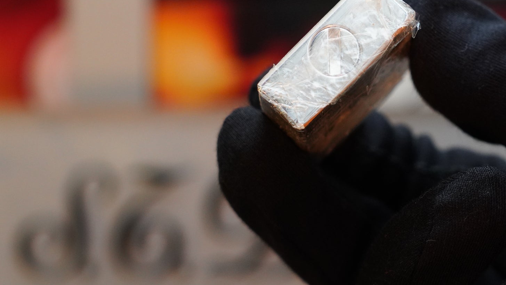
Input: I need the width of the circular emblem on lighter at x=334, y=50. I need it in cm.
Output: I'd put it at 1.0 cm.
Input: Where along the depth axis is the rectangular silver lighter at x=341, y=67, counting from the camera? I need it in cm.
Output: Somewhere near 16.3 cm.
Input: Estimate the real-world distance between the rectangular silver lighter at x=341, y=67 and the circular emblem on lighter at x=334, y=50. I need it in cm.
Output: Looks like 0.4 cm.
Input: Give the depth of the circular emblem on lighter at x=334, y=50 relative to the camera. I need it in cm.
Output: Depth: 16.4 cm.
